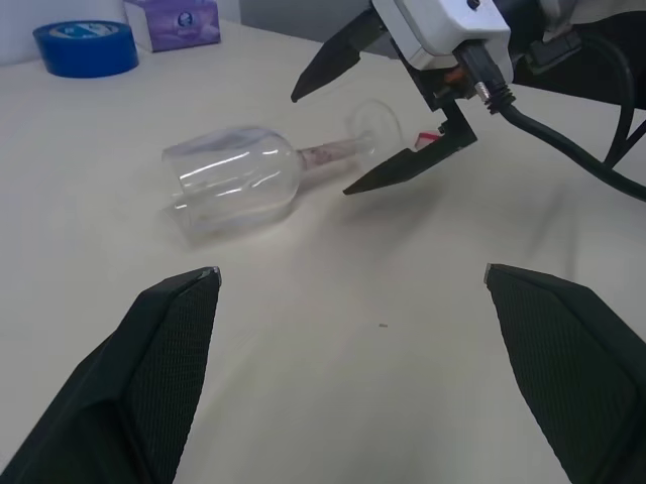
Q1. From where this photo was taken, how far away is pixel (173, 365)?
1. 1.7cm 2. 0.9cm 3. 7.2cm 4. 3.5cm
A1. 3

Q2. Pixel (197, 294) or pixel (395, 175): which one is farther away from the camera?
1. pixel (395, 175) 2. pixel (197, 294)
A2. 1

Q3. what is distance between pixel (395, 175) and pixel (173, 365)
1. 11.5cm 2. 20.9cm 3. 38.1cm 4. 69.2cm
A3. 2

